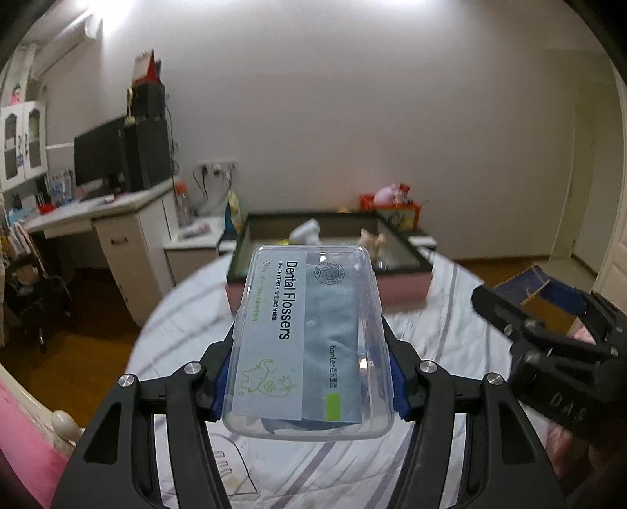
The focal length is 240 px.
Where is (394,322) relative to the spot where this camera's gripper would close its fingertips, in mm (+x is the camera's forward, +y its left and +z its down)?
(155, -110, 48)

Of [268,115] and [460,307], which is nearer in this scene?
[460,307]

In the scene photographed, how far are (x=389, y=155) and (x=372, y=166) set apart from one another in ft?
0.42

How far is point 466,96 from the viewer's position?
3.614 feet

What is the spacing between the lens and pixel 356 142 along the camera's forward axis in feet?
4.13

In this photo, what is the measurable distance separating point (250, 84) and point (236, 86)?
84 mm

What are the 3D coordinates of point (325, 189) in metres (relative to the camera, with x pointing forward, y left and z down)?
(1.387, -0.103, -0.401)

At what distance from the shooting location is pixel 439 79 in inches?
41.57

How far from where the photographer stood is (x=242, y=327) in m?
0.09

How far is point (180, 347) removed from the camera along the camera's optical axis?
238mm

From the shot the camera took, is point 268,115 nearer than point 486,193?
Yes

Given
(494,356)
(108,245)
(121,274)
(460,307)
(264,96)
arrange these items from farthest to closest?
(264,96)
(121,274)
(108,245)
(460,307)
(494,356)

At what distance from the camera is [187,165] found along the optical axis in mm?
1229

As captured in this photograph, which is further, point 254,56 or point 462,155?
point 462,155

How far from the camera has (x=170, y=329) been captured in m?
0.26

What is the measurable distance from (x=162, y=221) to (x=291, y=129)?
0.84m

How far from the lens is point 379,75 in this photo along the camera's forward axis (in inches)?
41.73

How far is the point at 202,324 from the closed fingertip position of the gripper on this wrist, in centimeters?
20.1

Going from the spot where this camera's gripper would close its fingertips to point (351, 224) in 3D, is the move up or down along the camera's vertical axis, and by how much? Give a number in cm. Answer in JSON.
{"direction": "up", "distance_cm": 10.5}

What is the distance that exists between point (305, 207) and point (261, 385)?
4.588ft

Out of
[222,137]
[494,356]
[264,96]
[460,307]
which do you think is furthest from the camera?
[222,137]

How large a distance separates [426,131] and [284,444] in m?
1.63

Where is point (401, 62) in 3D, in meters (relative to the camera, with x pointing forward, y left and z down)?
(1.011, -0.564, -1.173)

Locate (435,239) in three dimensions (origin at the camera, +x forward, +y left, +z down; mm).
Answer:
(1608, -944, -137)

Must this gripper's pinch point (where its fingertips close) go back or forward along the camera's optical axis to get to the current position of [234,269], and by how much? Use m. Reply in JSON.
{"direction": "forward", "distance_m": 0.175}

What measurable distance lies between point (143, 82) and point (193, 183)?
703 mm

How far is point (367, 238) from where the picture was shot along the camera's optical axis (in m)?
0.38
